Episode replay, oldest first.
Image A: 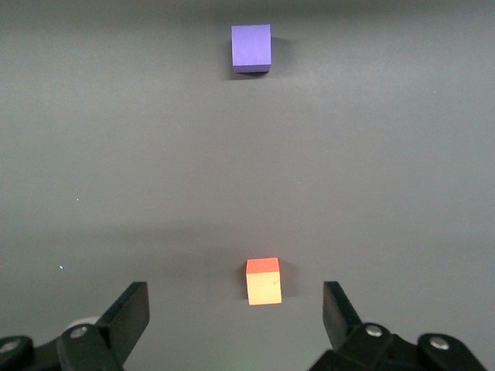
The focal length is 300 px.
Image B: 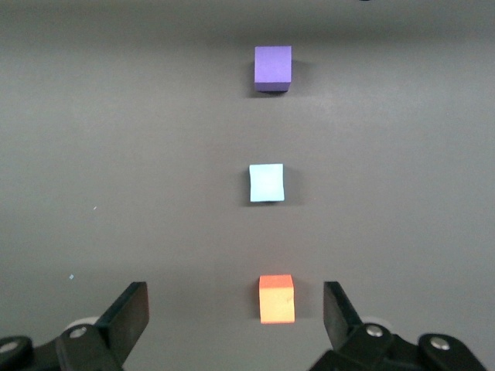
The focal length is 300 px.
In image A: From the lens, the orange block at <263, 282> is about 55 centimetres away.
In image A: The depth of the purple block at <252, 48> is 47 centimetres.
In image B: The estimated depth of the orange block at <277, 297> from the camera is 53 centimetres.
